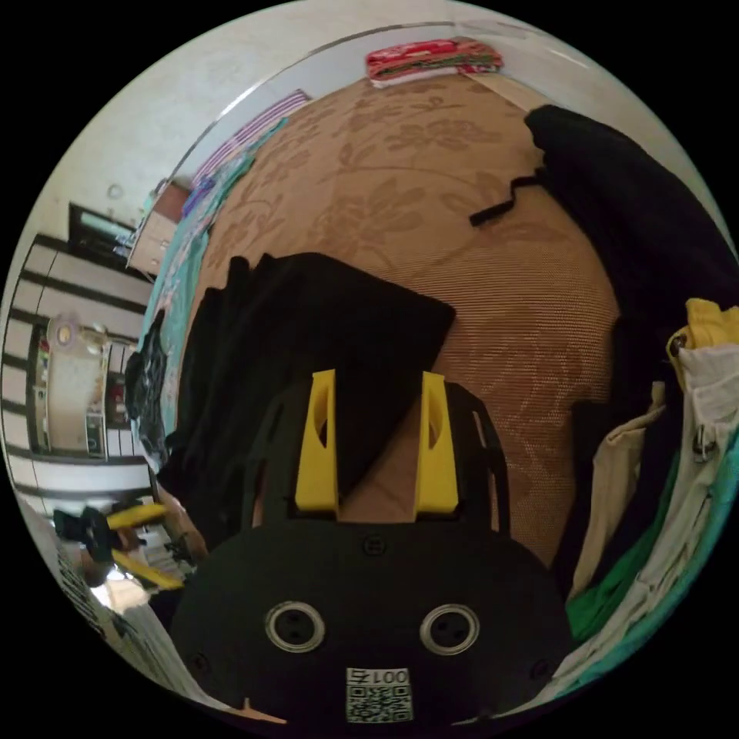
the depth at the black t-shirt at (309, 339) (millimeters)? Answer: 225 millimeters, roughly.
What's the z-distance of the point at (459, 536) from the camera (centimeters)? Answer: I'd estimate 4.5 centimeters.
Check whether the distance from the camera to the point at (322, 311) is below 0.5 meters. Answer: yes
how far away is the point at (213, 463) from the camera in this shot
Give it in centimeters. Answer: Looks like 28.1 centimeters.
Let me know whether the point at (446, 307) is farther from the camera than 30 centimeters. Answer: no
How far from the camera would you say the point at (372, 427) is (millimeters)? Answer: About 183 millimeters from the camera.
